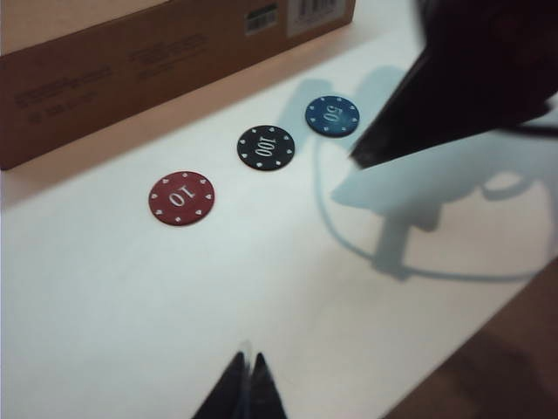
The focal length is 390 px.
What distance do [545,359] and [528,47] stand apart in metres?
0.149

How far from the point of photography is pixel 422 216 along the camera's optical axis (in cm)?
23.8

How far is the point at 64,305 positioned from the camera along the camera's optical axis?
0.200 meters

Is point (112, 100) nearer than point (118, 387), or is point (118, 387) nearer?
point (118, 387)

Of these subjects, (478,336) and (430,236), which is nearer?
(478,336)

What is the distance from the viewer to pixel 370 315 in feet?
0.668

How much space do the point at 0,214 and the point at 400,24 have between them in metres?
0.335

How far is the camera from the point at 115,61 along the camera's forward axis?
24.1cm

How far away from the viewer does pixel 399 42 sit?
1.098 ft

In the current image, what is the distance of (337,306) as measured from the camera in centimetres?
20.5

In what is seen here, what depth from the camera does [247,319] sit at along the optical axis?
0.656 ft

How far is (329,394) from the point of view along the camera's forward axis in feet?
0.598

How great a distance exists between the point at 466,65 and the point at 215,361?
0.168m

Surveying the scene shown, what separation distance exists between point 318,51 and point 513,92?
20.1cm

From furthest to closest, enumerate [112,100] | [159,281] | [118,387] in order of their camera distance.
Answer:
[112,100]
[159,281]
[118,387]

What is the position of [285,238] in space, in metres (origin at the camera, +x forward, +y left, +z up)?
(0.226, 0.000, -0.016)

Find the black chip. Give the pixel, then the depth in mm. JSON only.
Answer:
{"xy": [266, 147], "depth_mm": 263}

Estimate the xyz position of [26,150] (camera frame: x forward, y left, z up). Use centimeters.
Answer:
(24.4, 16.0, 3.7)
